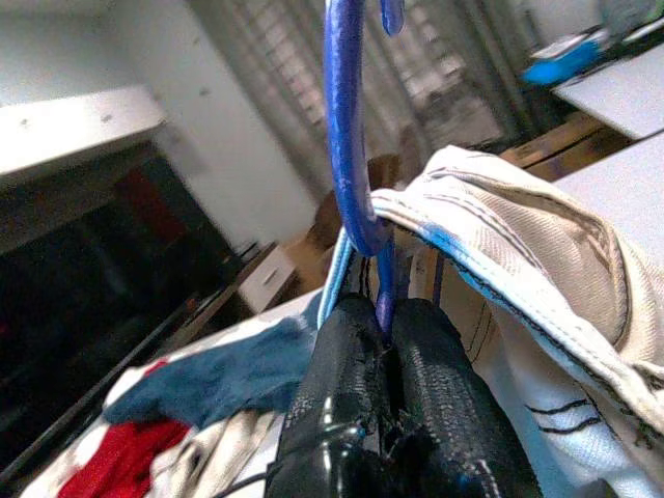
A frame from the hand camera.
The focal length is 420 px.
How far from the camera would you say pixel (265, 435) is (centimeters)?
55.1

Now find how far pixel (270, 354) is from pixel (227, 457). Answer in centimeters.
18.7

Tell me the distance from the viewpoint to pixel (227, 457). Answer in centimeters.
50.7

